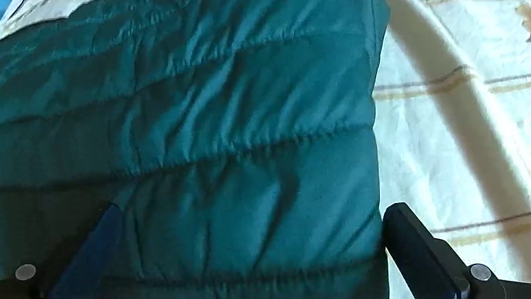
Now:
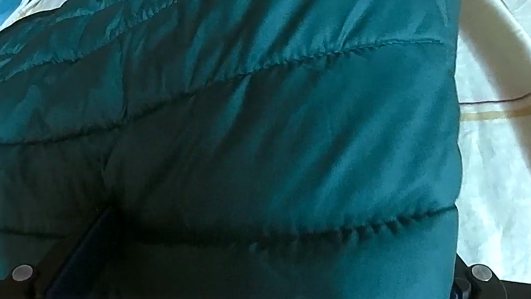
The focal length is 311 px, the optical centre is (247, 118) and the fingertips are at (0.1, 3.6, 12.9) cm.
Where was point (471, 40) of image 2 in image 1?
[401, 40]
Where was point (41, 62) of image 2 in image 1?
[60, 57]
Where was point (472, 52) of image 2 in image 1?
[402, 49]
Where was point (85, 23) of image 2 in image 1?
[97, 28]
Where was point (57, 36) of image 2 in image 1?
[73, 38]
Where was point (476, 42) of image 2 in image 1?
[405, 41]
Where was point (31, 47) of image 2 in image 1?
[46, 47]
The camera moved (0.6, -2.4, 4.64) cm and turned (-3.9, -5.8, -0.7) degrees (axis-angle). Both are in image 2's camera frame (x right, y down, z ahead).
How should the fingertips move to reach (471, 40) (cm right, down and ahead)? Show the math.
Match in image 1: (401, 40)
Lens distortion: too large to triangulate
Depth by eye ≈ 13.7 cm
Right of the camera ≈ 12.6 cm
Down from the camera ≈ -4.3 cm
Offset = (right, down, depth) - fingertips = (12.6, -4.3, 13.7) - (0.1, 3.6, 12.9) = (12.5, -7.9, 0.8) cm
If I closed now, would that point be between the fingertips? no
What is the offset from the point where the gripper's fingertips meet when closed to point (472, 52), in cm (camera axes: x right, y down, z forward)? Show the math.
Match in image 1: (402, 49)
Lens distortion: too large to triangulate
Depth by eye ≈ 13.5 cm
Right of the camera ≈ 12.4 cm
Down from the camera ≈ -3.6 cm
Offset = (right, down, depth) - fingertips = (12.4, -3.6, 13.5) - (0.1, 3.6, 12.9) = (12.3, -7.2, 0.6) cm
If I closed now, would that point be between the fingertips? no
